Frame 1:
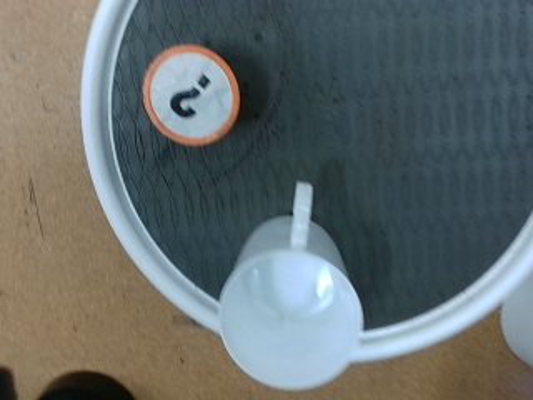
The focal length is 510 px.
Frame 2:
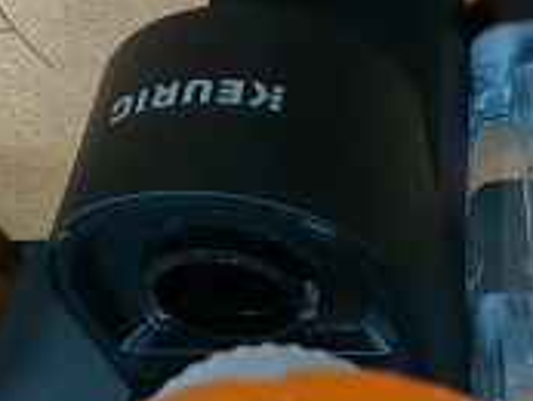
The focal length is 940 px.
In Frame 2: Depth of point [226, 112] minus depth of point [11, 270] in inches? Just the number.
-20.9

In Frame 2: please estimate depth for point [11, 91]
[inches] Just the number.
25.8

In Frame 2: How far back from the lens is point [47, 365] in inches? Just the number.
28.6

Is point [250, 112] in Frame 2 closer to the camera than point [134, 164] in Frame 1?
Yes.

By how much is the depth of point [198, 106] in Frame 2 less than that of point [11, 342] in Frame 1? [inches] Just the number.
11.1

